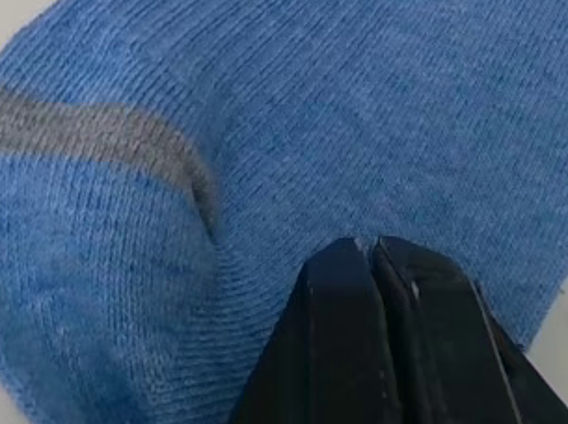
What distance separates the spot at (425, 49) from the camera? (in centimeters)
~11.3 cm
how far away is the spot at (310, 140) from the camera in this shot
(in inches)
~4.2 in
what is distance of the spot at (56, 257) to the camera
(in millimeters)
~81 mm
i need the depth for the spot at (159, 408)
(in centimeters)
~8.1 cm
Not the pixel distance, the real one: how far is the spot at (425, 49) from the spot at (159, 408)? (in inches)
~2.6 in
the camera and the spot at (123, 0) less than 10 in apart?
yes
